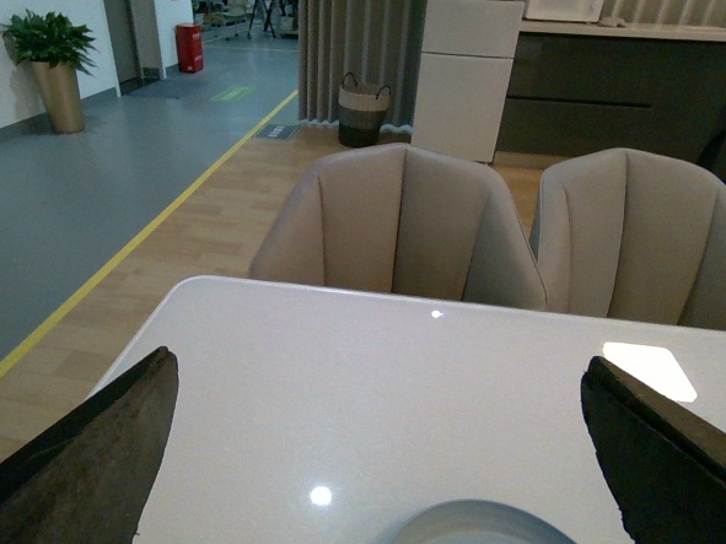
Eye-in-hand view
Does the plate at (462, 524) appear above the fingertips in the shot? No
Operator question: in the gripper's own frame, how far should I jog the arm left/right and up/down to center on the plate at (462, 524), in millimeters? 107 mm to the right / 347 mm down
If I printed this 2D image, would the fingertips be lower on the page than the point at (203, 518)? No
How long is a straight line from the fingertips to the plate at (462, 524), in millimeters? Approximately 406 mm
